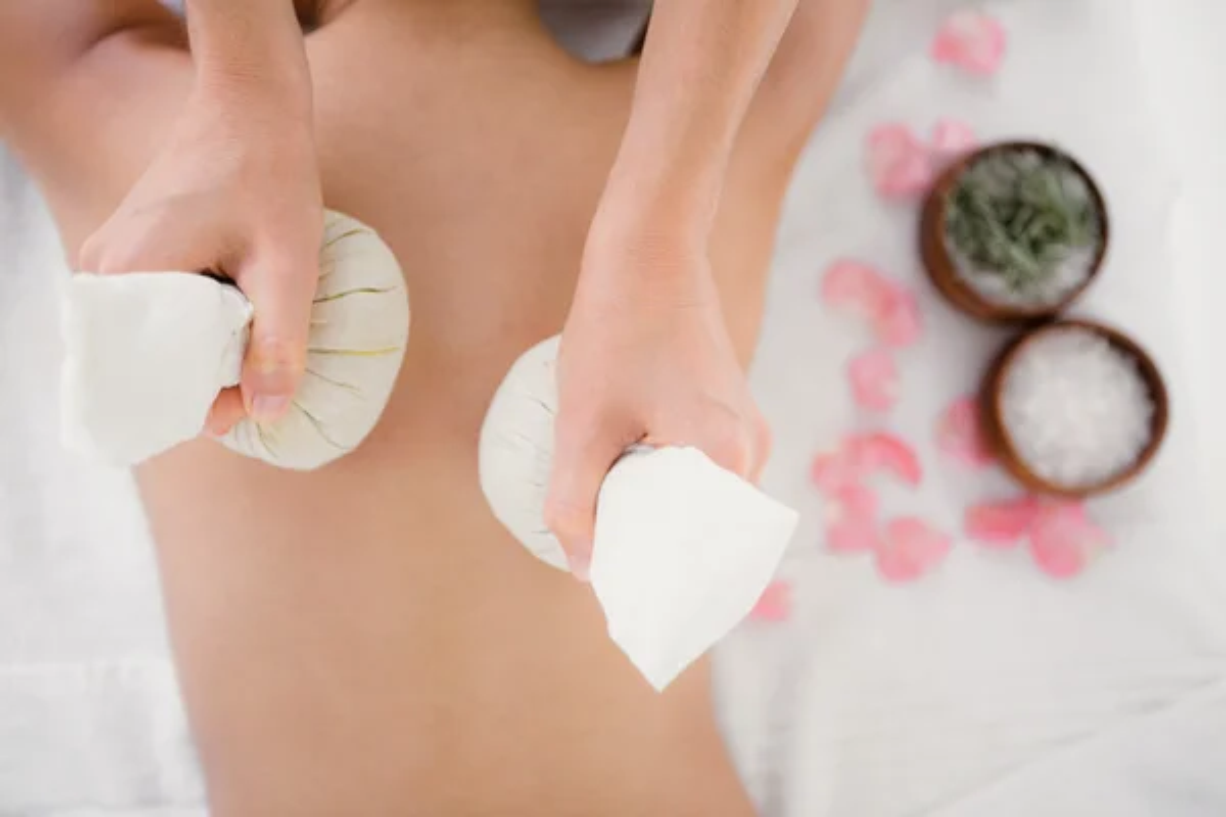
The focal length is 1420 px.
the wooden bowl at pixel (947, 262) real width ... 101 mm
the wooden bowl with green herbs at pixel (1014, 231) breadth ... 99 mm
